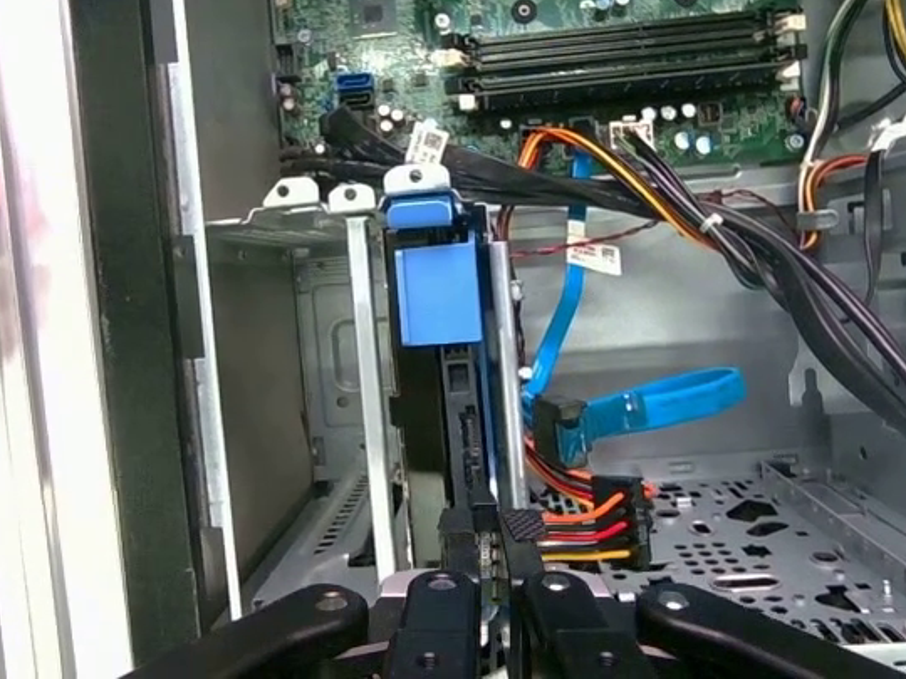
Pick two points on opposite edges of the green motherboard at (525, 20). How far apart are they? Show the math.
Actual size ≈ 22.9 cm
Edge pixels: (274, 20), (770, 20)
Size in pixels = 770 − 274 = 496 px
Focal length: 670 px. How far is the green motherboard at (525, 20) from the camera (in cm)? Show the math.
Distance from the camera = focal length × actual size / size in pixels = 670 × 22.9 / 496 = 30.9 cm
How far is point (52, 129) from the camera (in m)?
0.351
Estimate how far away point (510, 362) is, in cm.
18.8
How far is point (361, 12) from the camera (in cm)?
31.8
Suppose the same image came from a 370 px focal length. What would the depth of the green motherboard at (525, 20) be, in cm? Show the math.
Distance from the camera = focal length × actual size / size in pixels = 370 × 22.9 / 496 = 17.1 cm
